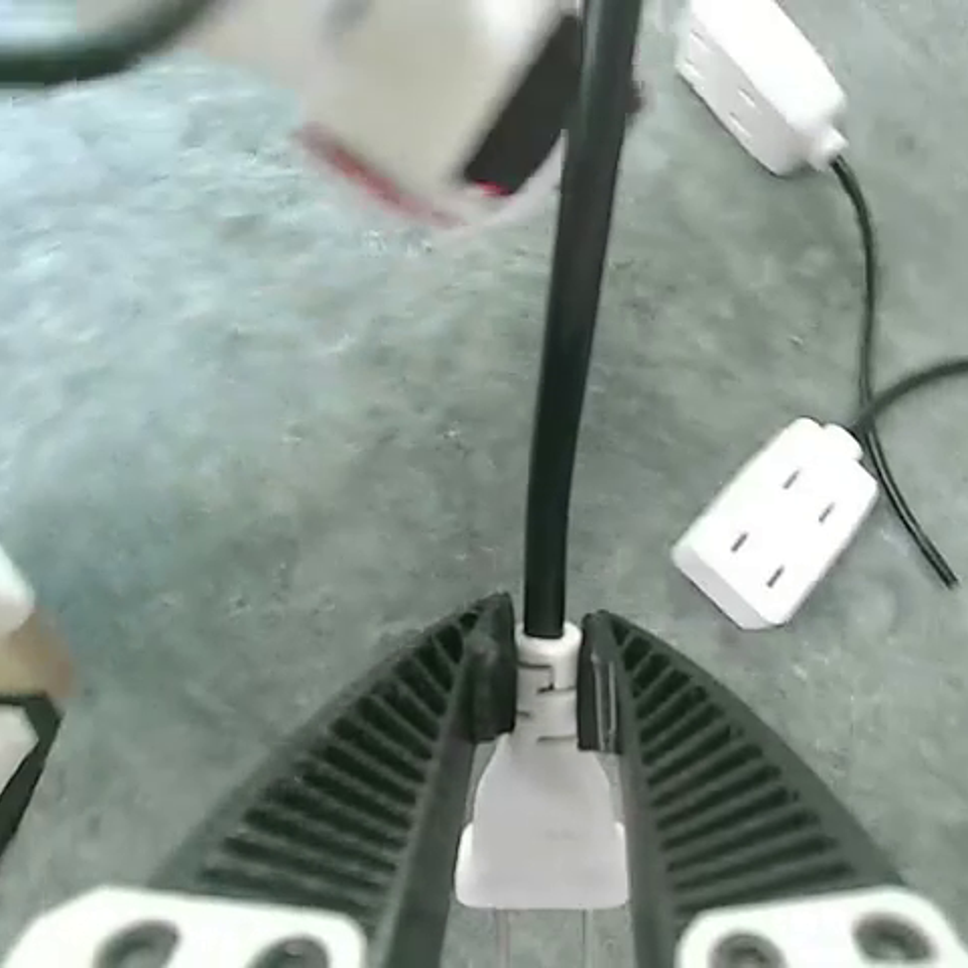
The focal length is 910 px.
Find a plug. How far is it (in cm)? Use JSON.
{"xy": [779, 525], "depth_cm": 22.1}
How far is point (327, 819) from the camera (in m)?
0.09
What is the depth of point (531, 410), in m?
0.25
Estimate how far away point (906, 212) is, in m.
0.28
